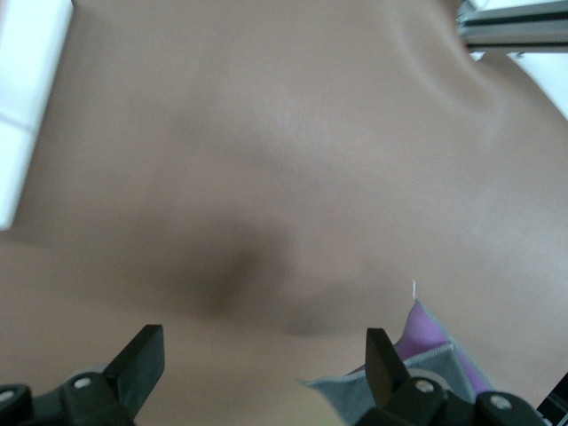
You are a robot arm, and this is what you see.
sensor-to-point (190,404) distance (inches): 21.9
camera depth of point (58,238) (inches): 15.0
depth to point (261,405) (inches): 24.6
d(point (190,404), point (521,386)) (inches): 41.3
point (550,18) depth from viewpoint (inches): 14.2
